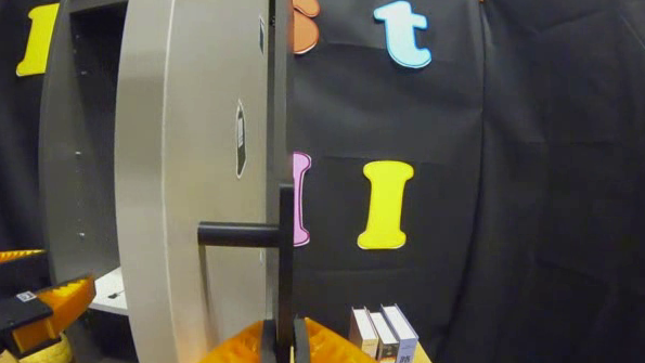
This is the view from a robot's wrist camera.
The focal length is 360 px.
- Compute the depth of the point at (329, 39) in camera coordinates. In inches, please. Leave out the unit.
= 33.0
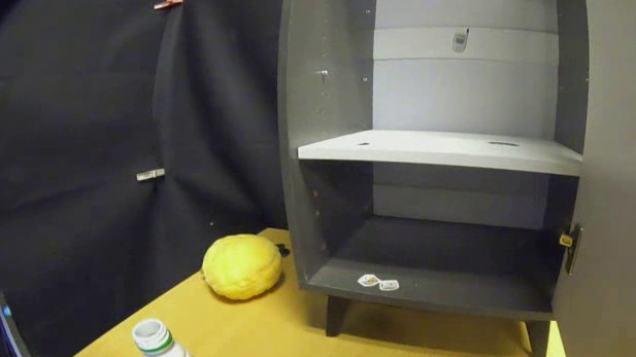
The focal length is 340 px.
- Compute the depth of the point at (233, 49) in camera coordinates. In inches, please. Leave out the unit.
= 34.3
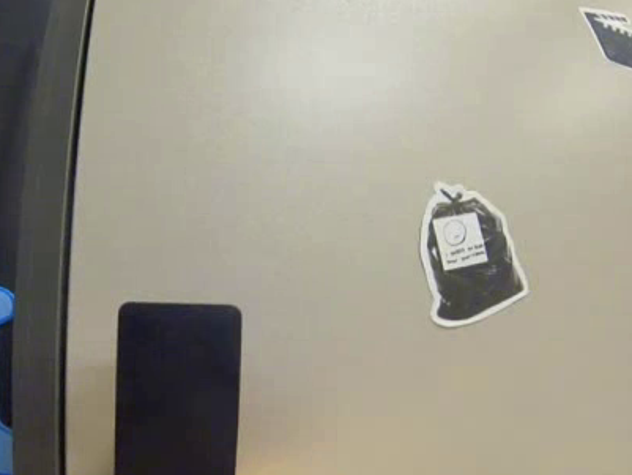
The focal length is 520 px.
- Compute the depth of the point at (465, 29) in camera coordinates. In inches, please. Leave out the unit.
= 7.7
